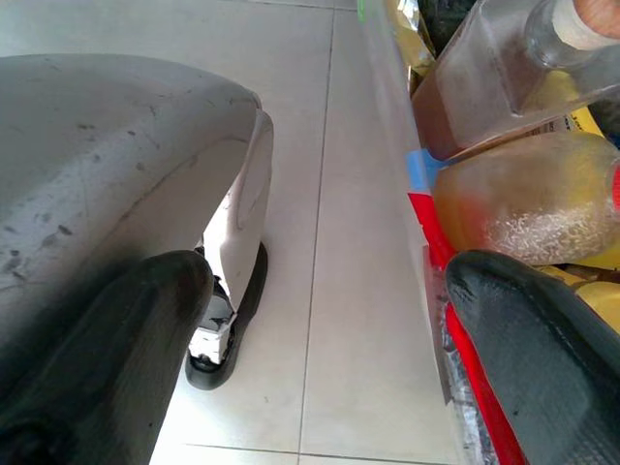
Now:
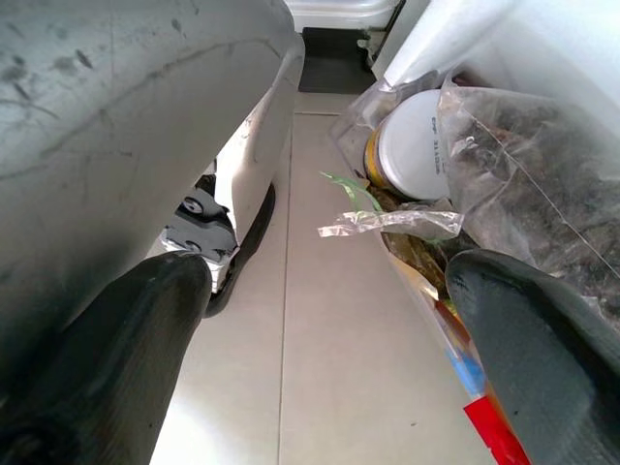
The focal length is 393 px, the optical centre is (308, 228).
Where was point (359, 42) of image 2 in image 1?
out of view
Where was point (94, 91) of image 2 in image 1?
moved
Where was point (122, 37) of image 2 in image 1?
moved
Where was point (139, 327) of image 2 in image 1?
on the gripper
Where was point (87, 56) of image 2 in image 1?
moved
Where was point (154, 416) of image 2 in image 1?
on the gripper
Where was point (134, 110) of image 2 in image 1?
moved
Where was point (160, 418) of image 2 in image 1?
on the gripper
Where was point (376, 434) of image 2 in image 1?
[412, 332]
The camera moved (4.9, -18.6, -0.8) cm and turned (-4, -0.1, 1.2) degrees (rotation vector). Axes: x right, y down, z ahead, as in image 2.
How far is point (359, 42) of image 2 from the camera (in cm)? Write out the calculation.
Match in image 1: out of view, so can't triangulate
Estimated depth ≈ 43.8 cm
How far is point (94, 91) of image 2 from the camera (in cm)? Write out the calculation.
Match in image 1: it moved, so can't triangulate
Estimated depth ≈ 6.6 cm
